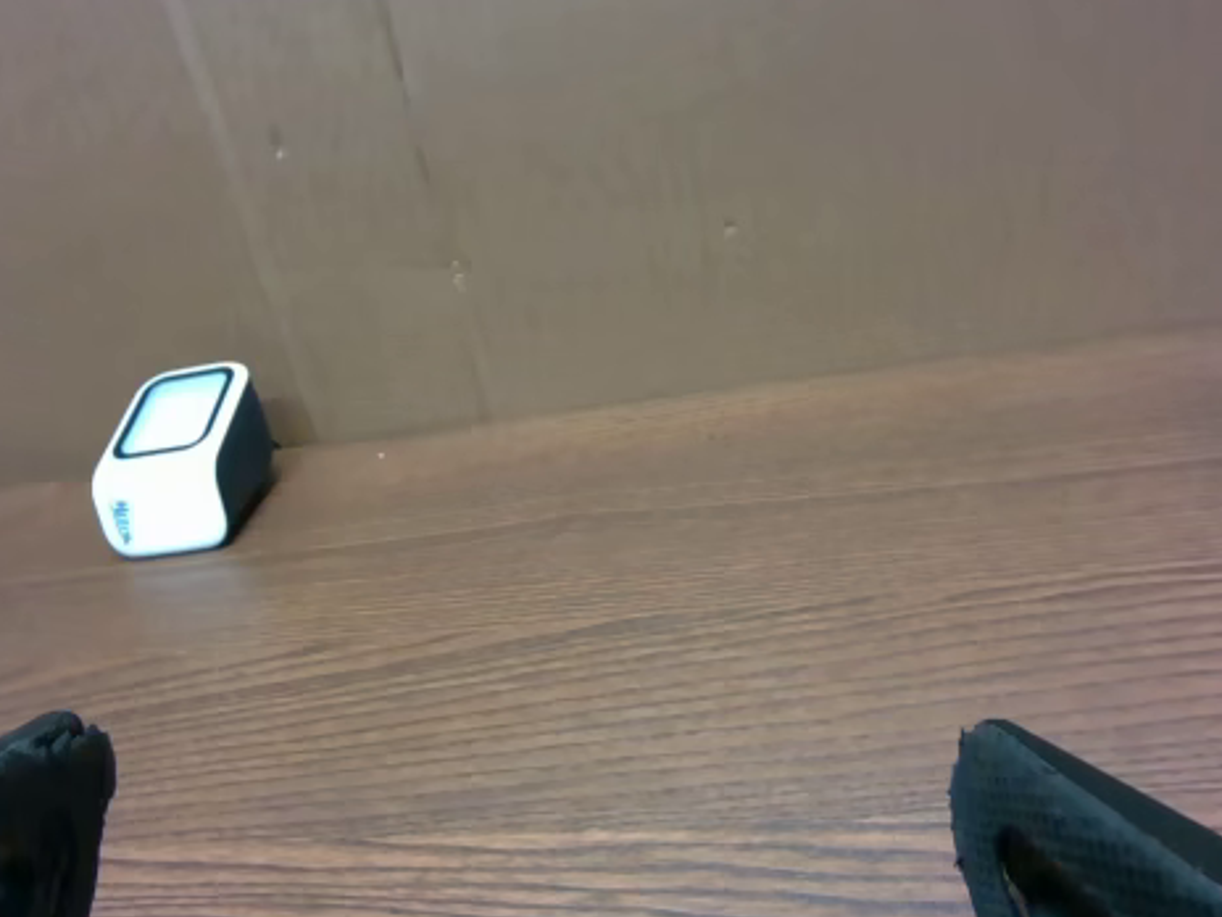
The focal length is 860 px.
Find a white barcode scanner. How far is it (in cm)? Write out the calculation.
Location: (183, 475)
Edge pixels: (94, 475), (271, 446)
Size in the image = √((271 - 94)² + (475 - 446)²) = 179 px
Real size ≈ 11.8 cm
Depth = focal length · real size / size in the image = 860 · 11.8 / 179 = 56.7 cm
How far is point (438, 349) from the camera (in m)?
0.643
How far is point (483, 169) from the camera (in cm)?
57.9
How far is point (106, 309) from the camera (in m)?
0.670
